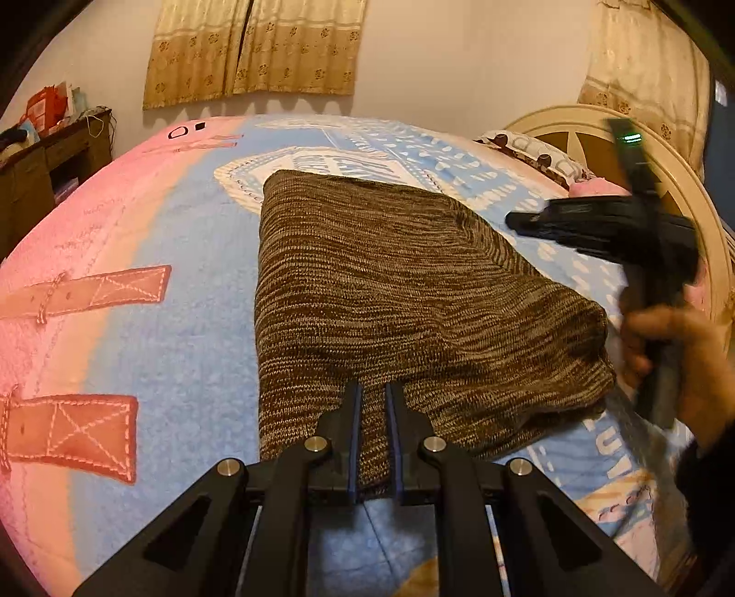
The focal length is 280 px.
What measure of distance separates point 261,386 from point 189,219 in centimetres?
22.1

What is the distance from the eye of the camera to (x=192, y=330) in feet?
0.490

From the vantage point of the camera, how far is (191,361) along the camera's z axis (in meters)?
0.136

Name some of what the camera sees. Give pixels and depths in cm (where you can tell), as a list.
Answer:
- round headboard (675, 170)
- brown knitted garment (391, 294): 14.4 cm

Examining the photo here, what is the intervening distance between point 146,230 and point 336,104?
205.9 centimetres

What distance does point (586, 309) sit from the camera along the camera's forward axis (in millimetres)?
150

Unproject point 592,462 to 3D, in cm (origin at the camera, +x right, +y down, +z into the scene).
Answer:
(14.0, 9.2, 11.8)

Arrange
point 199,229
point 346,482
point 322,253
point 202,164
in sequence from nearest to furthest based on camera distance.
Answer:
point 346,482
point 322,253
point 199,229
point 202,164

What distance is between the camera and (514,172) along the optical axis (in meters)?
0.728

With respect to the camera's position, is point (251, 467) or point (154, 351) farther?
point (154, 351)

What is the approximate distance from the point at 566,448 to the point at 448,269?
0.139 metres

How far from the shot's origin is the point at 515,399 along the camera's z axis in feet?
0.409

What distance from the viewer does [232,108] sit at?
1.422 meters

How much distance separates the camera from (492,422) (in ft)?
0.398

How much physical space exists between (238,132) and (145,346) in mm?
713

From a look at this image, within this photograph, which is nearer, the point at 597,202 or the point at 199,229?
the point at 597,202

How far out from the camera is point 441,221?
22.1cm

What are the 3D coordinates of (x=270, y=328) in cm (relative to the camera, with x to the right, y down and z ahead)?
(-4.2, 0.5, 11.5)
